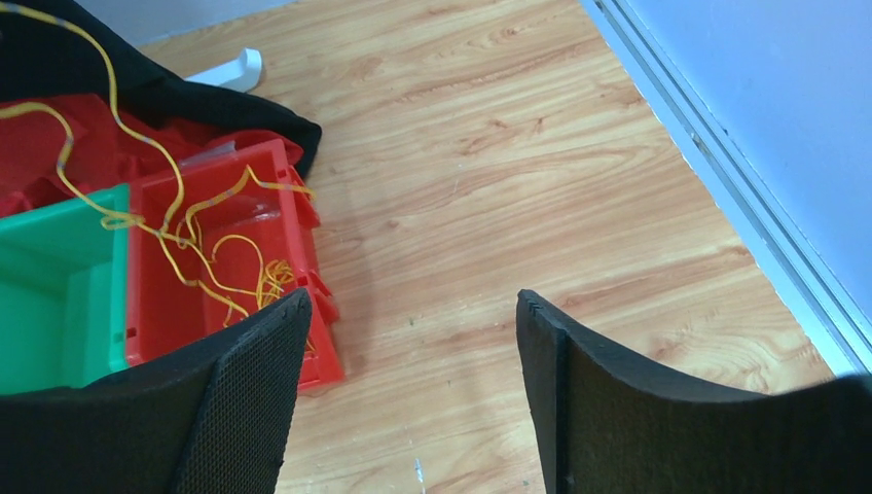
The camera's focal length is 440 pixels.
Q: hey, quick one: if someone slid the black garment at (49, 61) over to the green plastic bin at (62, 254), would it be getting closer to the camera or farther from it?
A: farther
Q: Tell me: right or left, which way does the green plastic bin at (62, 254) have to move to be centred across the width of the photo?
A: right
Q: To get to the red plastic bin at (174, 314), which way along the depth axis does the black garment at (49, 61) move, closer to the camera or farther from it?
A: farther
Q: Toward which side edge of the image should the red plastic bin at (174, 314) be moved to line up with the gripper?
A: right
